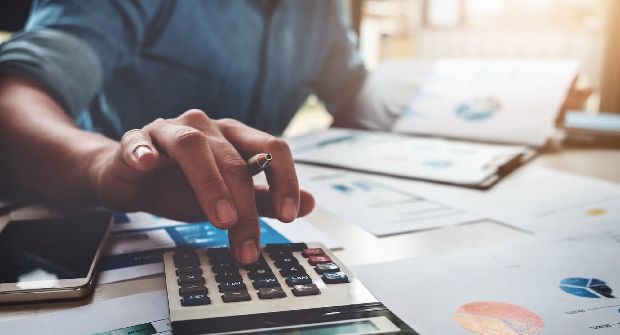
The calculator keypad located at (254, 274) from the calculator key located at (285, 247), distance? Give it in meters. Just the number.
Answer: 0.048
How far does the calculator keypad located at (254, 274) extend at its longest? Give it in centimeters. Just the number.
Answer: 9.8
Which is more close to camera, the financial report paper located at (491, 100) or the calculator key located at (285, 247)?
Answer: calculator key
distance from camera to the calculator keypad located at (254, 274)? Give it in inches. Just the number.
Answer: 14.8
